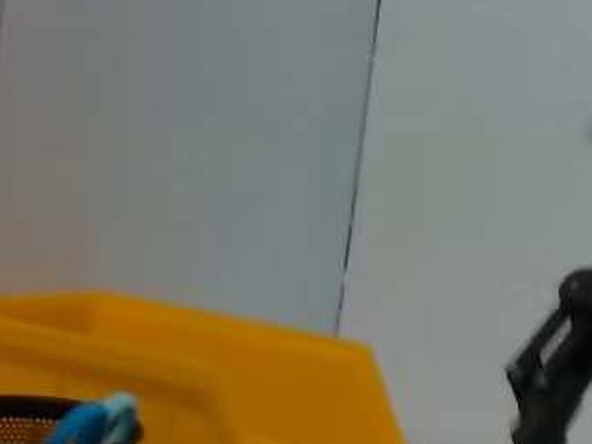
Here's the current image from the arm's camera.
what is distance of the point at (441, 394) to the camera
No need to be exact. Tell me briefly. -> The camera depth at the point at (441, 394) is 90 centimetres.
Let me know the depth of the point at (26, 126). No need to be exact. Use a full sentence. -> Relative to the camera, the point at (26, 126) sits at a depth of 61 centimetres.
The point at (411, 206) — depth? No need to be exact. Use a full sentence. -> The point at (411, 206) has a depth from the camera of 91 centimetres.
